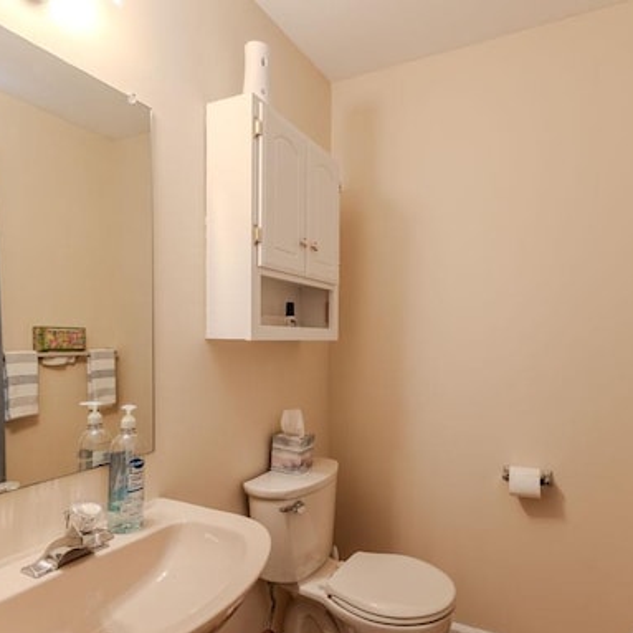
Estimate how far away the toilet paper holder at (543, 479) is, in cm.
171.3
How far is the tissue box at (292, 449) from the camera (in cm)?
162.4
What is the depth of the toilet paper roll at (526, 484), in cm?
168.4
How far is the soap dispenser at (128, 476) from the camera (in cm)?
103.5
